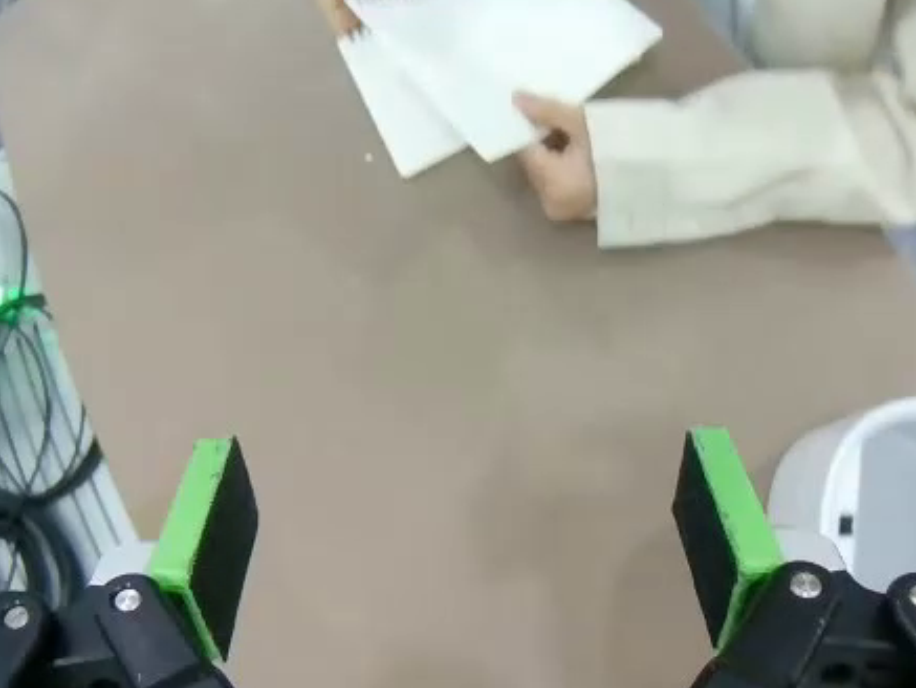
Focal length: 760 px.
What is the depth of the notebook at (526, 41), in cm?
61.0
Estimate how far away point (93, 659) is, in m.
0.088
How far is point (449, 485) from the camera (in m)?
0.502
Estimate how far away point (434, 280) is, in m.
0.542
